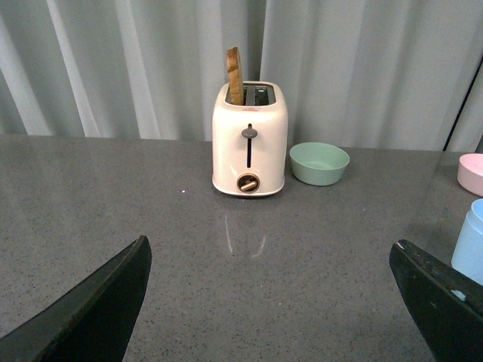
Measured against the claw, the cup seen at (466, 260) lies right.
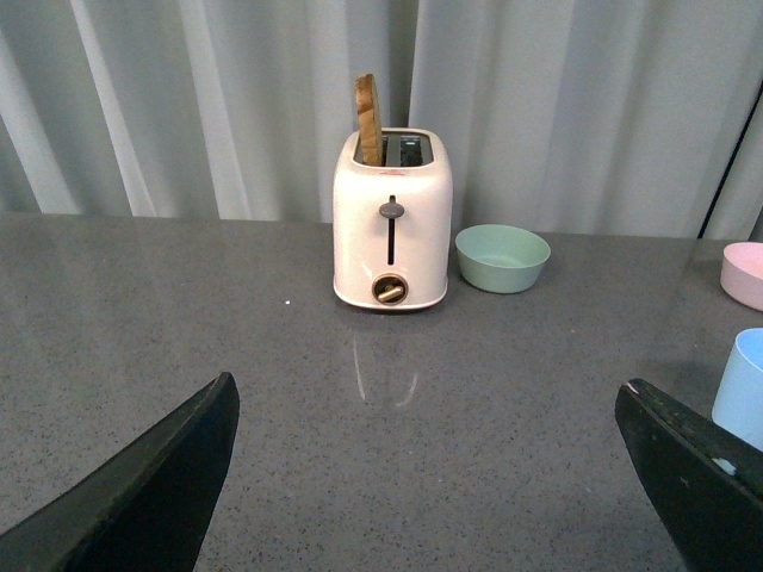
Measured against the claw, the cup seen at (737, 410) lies right.
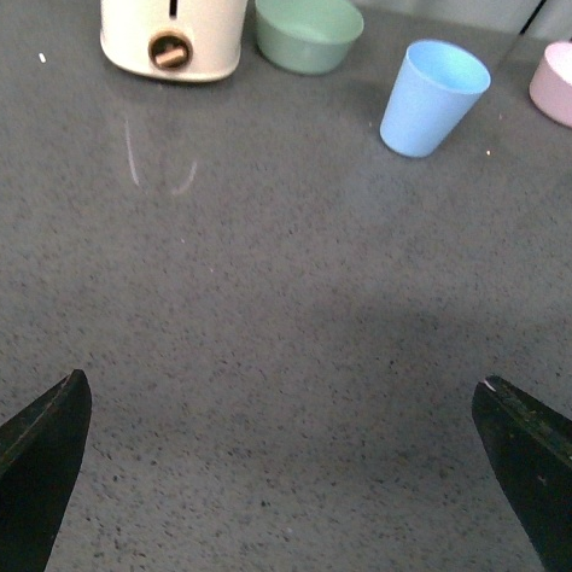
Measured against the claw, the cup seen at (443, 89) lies right.
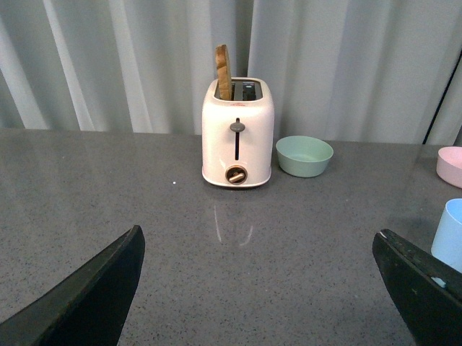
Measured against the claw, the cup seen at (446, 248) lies right.
